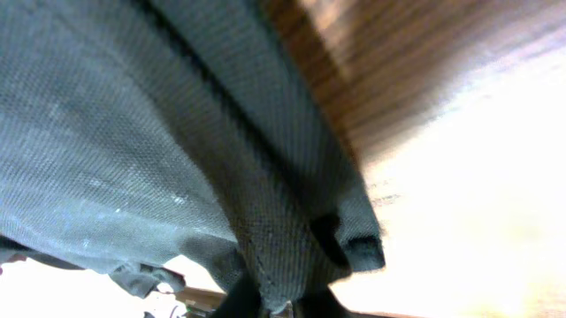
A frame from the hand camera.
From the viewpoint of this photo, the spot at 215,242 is 167 mm away.
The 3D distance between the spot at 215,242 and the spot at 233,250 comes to 12 mm.
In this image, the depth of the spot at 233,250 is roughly 163 mm.
